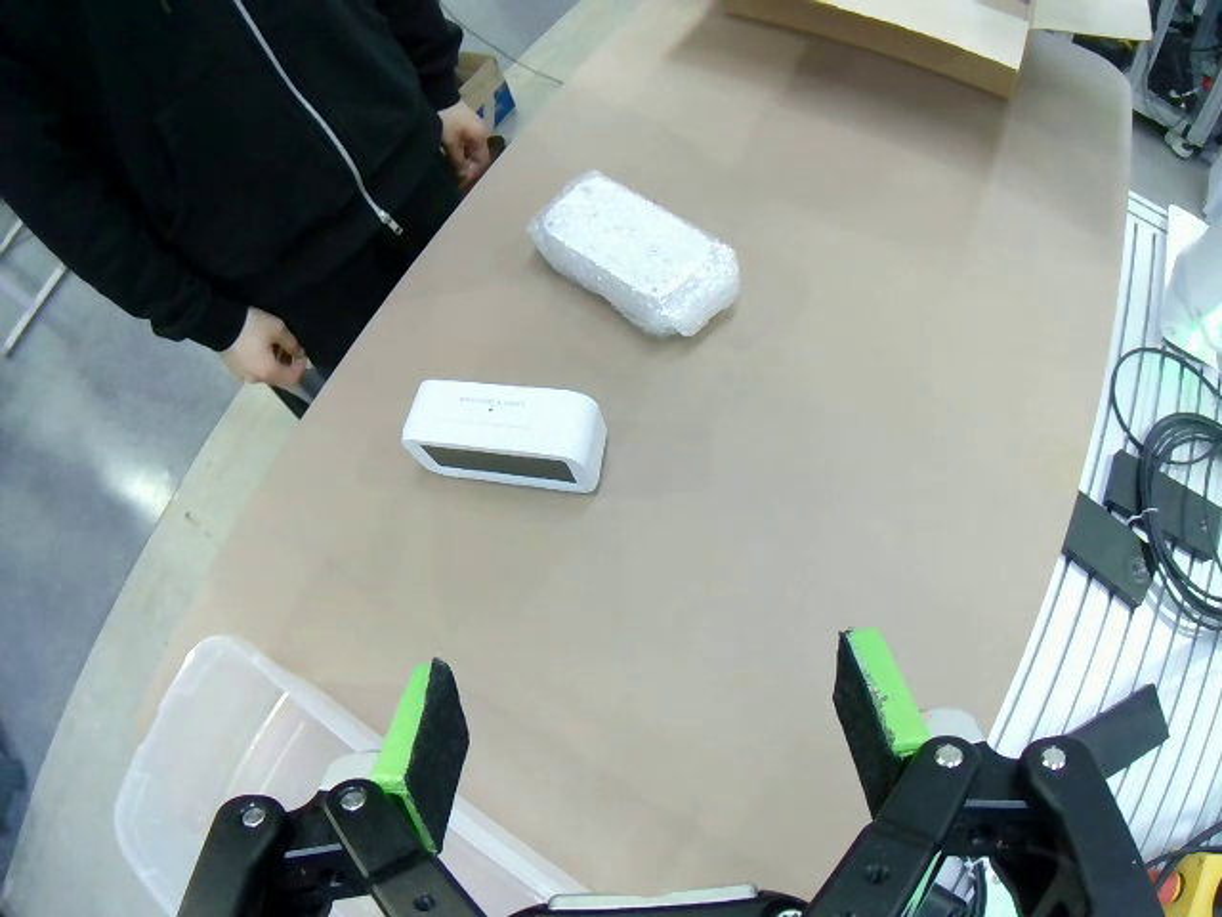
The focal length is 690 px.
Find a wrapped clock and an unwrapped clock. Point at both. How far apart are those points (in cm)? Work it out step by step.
Wrapped clock: pixel (634, 251), depth: about 50.8 cm
Unwrapped clock: pixel (505, 434), depth: about 45.0 cm
Difference in the image plane: about 16.8 cm
Depth difference = 50.8 - 45.0 = 5.8 cm
Straight-line distance = sqrt(difference in the image plane^2 + depth difference^2) = sqrt(16.8^2 + 5.8^2) = 17.8 cm
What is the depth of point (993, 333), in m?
0.492
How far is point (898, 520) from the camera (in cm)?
45.7
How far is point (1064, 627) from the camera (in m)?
0.533
